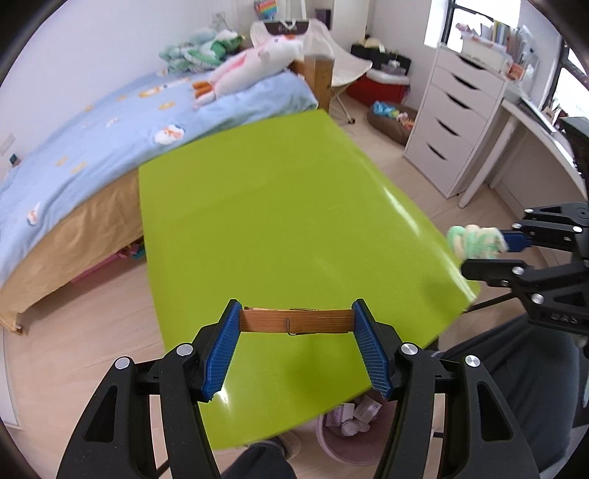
**From the camera, how far is the point at (x=304, y=402) (millimeters)?**
213

**Figure out whether the thin metal spring seen at (x=288, y=327) or the bright green glossy tabletop seen at (x=295, y=206) is nearer the camera.**
thin metal spring

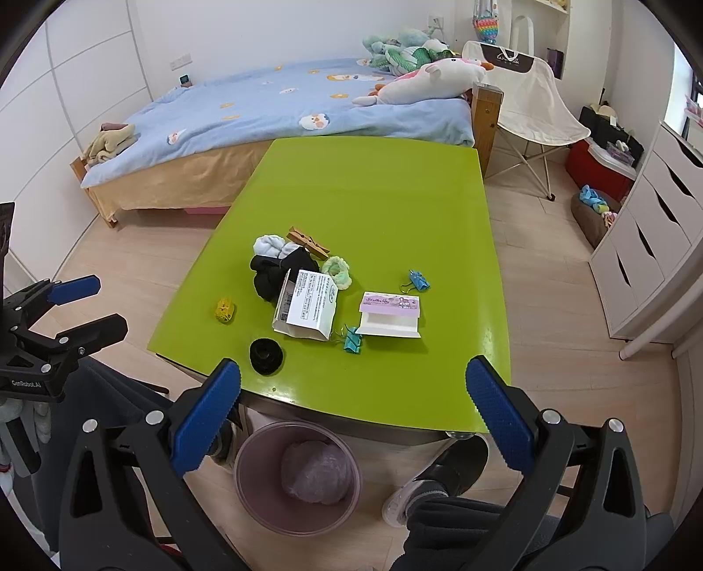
**From the camera, how far is the purple-topped box seen at (x=390, y=309) (millimeters)?**
286

**Figure out whether the folding chair seen at (x=527, y=88) or the white carton seen at (x=308, y=303) is nearer the camera.**
white carton

